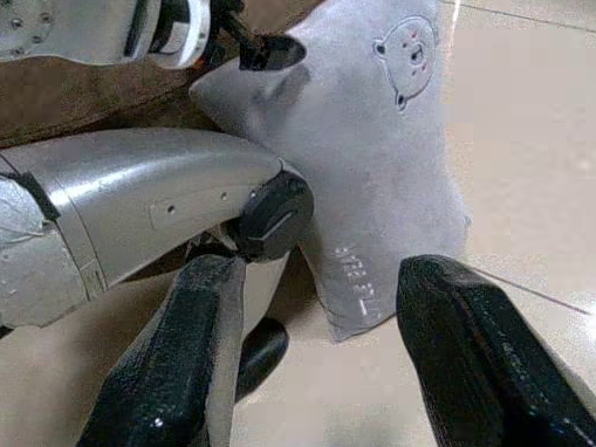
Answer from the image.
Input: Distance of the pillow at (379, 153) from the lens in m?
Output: 0.463 m.
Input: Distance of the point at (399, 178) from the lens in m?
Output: 0.493 m.
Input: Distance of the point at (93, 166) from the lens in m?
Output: 0.257 m.
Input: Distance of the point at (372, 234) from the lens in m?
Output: 0.521 m.
